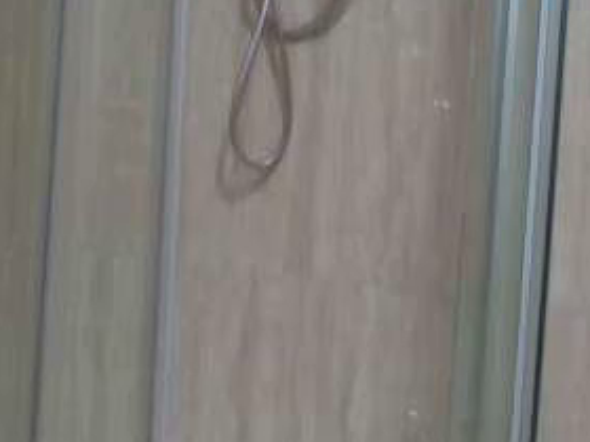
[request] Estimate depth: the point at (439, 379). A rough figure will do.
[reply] 1.3 m
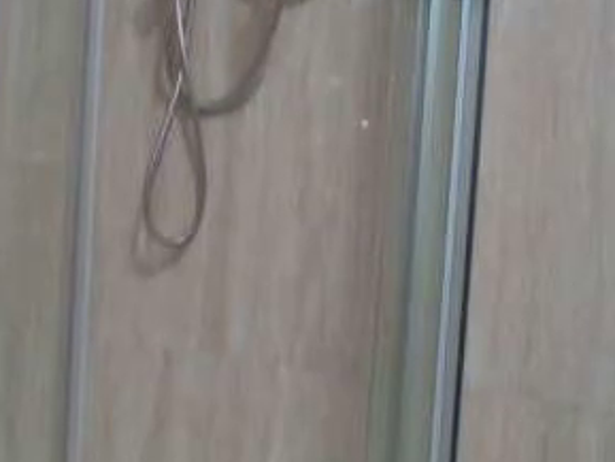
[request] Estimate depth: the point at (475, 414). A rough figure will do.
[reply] 1.3 m
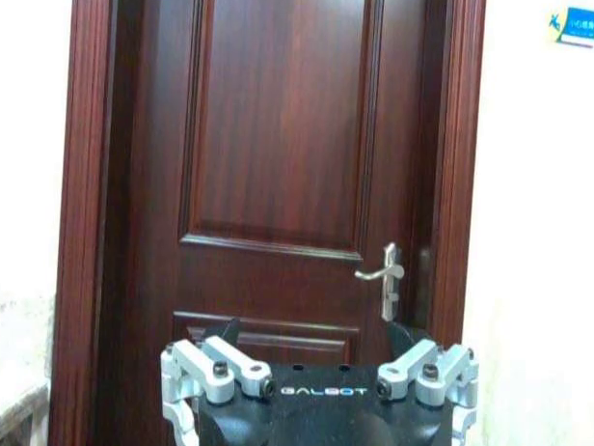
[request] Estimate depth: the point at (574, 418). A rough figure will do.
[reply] 0.7 m
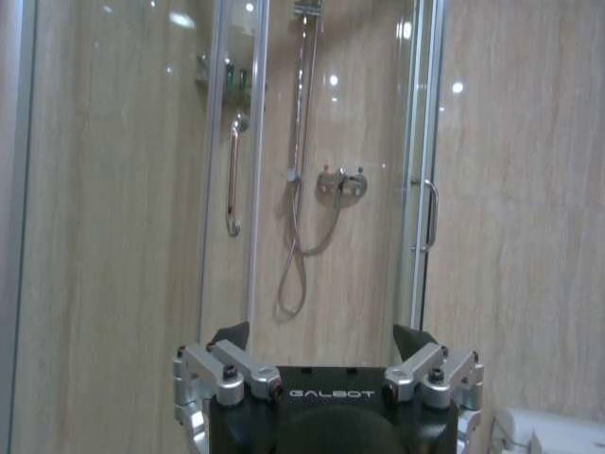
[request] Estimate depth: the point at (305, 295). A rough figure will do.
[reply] 1.3 m
